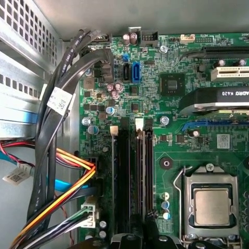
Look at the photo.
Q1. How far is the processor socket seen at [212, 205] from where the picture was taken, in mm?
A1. 178

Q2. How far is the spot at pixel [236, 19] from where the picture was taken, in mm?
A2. 173

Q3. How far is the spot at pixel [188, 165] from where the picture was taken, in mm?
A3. 184

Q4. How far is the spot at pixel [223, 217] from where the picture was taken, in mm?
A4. 177

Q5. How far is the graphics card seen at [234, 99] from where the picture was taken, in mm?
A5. 117

